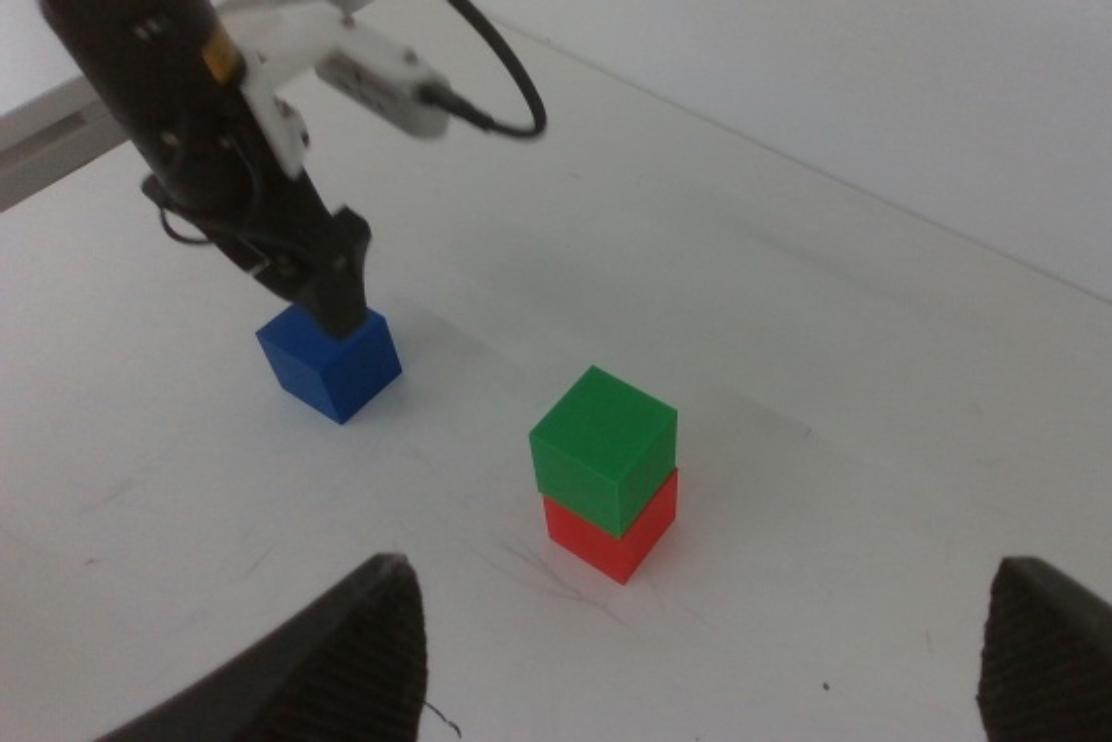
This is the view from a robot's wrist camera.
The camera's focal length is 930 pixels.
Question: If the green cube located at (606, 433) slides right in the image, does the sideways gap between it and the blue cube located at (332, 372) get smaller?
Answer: No.

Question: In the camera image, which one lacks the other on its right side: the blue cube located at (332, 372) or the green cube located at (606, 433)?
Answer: The green cube.

